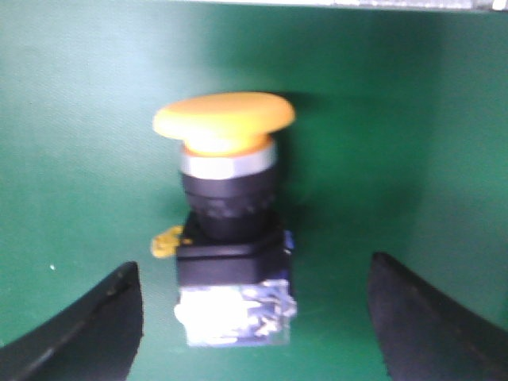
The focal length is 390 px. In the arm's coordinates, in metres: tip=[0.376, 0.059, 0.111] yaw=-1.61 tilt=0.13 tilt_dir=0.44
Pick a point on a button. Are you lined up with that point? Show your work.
Button: at (231, 215)
Where the gripper would land: (262, 281)
Offset right in the picture ≈ -0.010 m
Offset up in the picture ≈ 0.021 m
Picture right, in the arm's axes = (cos(yaw), sin(yaw)) = (cos(-1.61), sin(-1.61)) = (-0.039, -0.999)
Picture up, in the arm's axes = (-sin(yaw), cos(yaw)) = (0.999, -0.039)
Move = offset right * picture right + offset up * picture up = -0.010 * (-0.039, -0.999) + 0.021 * (0.999, -0.039) = (0.021, 0.009) m
Goal = tip + move = (0.376, 0.059) + (0.021, 0.009) = (0.397, 0.068) m
Distance to move = sqrt(0.021^2 + 0.009^2) = 0.023 m
Lined up (within 0.02 m)? 0.023 >= 0.02, so no
